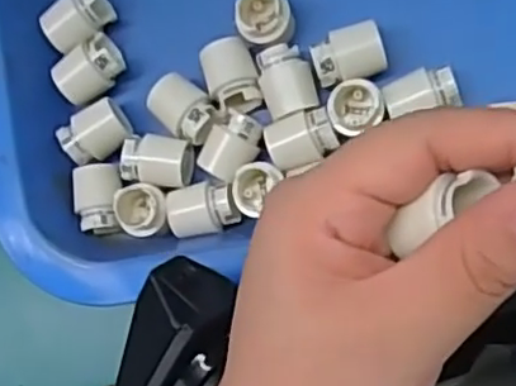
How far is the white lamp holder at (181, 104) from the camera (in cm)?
32.0
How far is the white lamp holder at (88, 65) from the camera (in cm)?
32.8
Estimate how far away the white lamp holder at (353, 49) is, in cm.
30.2
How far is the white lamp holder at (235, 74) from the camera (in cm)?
31.8
